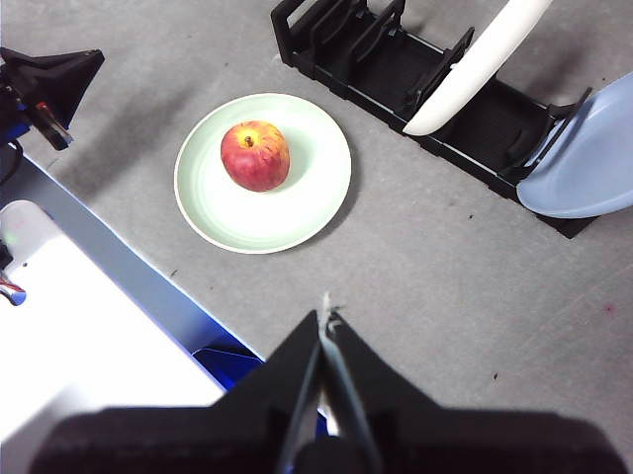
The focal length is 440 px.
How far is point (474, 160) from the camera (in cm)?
47.9
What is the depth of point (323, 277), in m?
0.47
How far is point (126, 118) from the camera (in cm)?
55.8
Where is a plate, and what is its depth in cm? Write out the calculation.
Pixel: (308, 193)
Opposite edges: (174, 172), (350, 172)
Size in the image = 350 - 174 = 176 px
Real size ≈ 19.6 cm
Distance = focal length × real size / size in the image = 440 × 19.6 / 176 = 49.0 cm
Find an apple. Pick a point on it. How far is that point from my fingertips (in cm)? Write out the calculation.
Where the fingertips would meet: pixel (323, 321), depth ≈ 13.4 cm
Apple: pixel (255, 154), depth ≈ 45.0 cm
Ahead = object depth - fingertip depth = 45.0 - 13.4 = 31.6 cm
Right of the fingertips ≈ -6.9 cm
Down from the fingertips ≈ -10.8 cm
Straight-line distance = √(ahead² + right² + down²) = √(31.6² + (-6.9)² + (-10.8)²) = 34.1 cm
